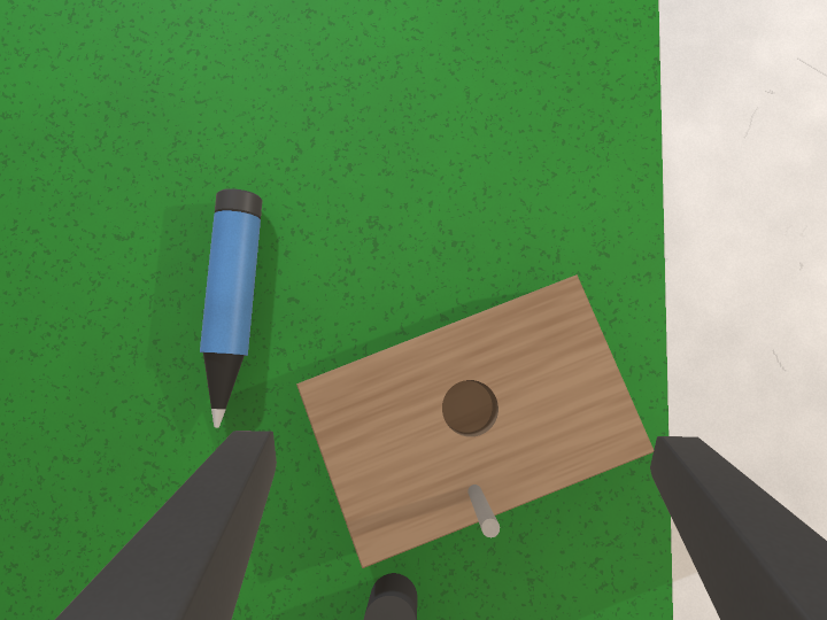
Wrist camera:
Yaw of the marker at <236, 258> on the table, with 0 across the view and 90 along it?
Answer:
87 deg
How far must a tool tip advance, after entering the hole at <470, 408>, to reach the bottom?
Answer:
2.0 centimeters
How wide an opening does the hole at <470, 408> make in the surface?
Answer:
2.1 centimeters
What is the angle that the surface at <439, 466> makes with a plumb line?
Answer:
90 deg
